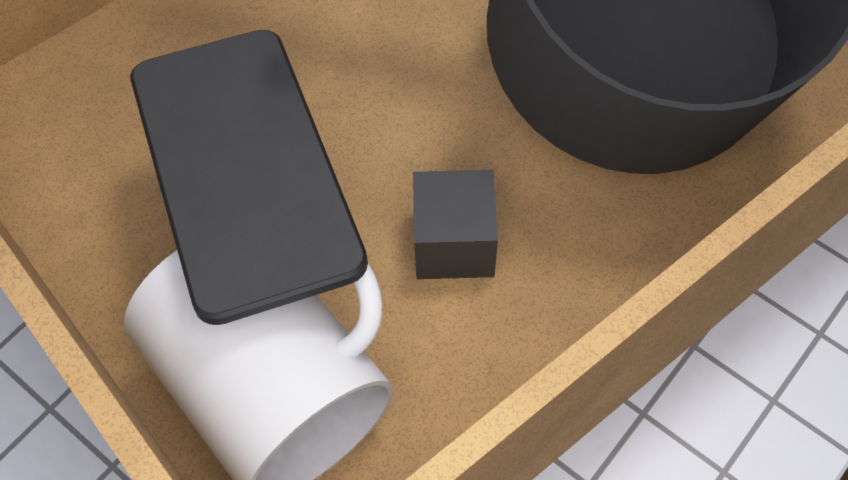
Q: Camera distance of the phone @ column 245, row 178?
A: 46.4 cm.
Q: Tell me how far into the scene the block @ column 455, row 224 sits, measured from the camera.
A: 51.4 cm.
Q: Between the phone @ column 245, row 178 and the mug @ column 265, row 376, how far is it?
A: 9.1 cm.
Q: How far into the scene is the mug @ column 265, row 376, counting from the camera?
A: 43.7 cm.
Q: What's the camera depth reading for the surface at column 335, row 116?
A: 59.7 cm.
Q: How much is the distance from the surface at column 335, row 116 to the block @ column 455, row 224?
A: 12.4 cm.
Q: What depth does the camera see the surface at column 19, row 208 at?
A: 57.2 cm.
